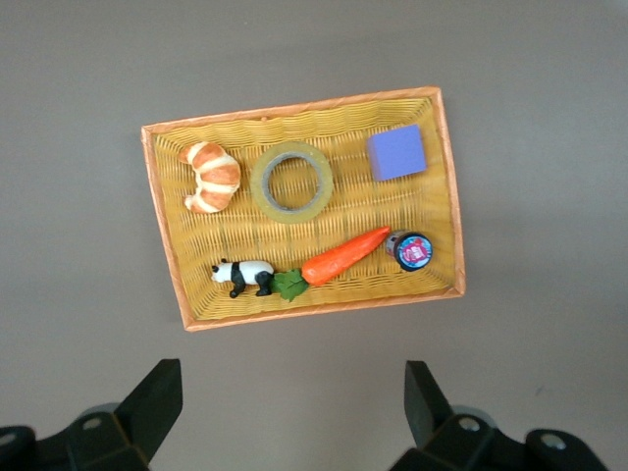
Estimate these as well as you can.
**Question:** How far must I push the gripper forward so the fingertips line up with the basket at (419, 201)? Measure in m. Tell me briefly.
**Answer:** 0.40 meters along the approach axis.

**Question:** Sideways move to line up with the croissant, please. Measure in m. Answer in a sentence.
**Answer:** It's 0.12 meters left.

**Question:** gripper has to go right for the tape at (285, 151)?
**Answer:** no

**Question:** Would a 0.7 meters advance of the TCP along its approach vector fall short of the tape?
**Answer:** no

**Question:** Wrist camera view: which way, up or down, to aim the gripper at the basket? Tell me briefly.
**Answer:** Up.

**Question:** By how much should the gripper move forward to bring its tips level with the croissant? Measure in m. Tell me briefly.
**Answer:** 0.36 meters in the pointing direction.

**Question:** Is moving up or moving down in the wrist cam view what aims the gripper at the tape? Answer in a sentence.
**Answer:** Move up in the image.

